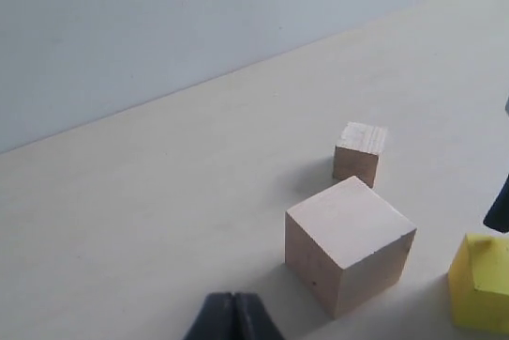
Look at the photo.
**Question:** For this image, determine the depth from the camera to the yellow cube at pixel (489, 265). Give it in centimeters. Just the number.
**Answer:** 38.2

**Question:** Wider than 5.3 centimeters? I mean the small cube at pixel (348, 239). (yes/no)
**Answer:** yes

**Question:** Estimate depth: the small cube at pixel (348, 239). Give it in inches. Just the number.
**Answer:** 15.2

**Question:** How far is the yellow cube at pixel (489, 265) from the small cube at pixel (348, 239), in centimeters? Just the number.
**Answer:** 11.6

